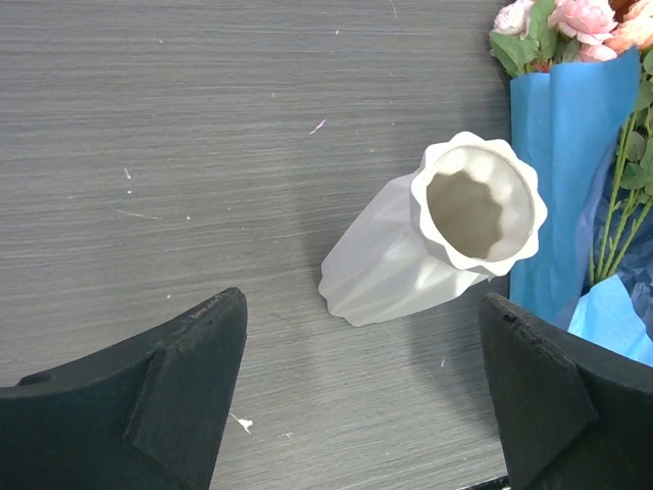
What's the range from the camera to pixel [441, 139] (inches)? approximately 19.1 in
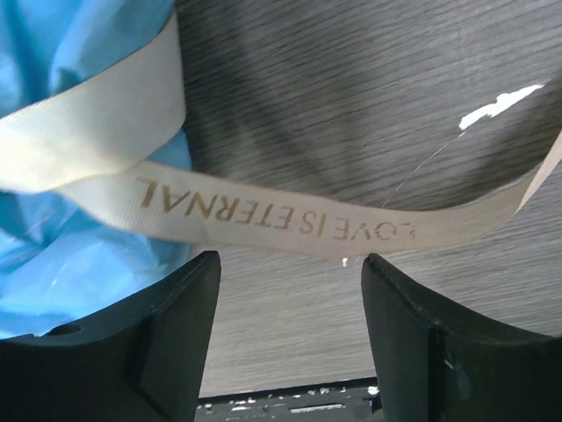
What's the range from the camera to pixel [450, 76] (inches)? approximately 5.1 in
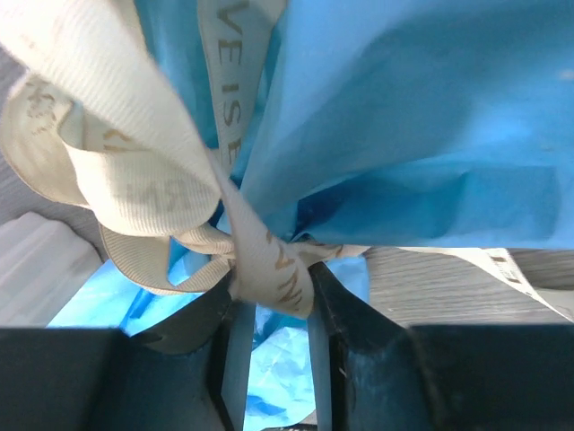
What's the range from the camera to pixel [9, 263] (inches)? approximately 8.5 in
